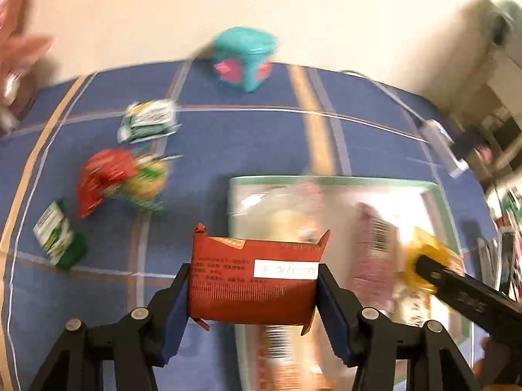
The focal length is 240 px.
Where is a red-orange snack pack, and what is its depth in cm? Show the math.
Pixel: (241, 281)
Edges: (190, 274), (316, 280)
Size in the image = √((316 - 190)² + (280 - 274)²) = 126 px
True size ≈ 5.5 cm
Depth = focal length · true size / size in the image = 240 · 5.5 / 126 = 10.5 cm
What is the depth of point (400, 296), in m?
0.200
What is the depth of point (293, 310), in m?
0.095
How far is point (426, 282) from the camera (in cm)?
14.9
